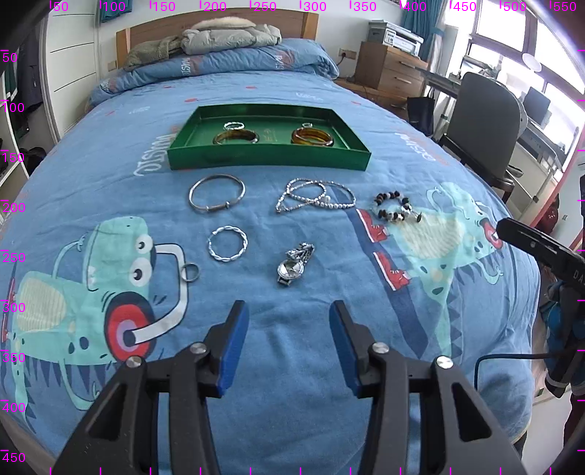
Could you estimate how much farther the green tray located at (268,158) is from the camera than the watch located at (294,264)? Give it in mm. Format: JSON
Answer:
{"estimate_mm": 85}
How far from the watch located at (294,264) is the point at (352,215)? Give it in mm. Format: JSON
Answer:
{"estimate_mm": 101}
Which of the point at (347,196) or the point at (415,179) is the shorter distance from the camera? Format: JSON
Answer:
{"estimate": "point at (347,196)"}
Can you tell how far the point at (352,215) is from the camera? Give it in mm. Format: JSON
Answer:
{"estimate_mm": 261}
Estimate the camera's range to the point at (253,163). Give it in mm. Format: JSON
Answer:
{"estimate_mm": 301}
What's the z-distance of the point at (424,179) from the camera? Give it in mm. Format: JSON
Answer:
{"estimate_mm": 352}
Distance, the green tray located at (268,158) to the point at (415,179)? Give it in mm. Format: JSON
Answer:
{"estimate_mm": 258}
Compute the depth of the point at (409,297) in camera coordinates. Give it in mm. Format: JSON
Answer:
{"estimate_mm": 205}
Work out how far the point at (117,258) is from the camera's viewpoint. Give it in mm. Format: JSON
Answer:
{"estimate_mm": 194}
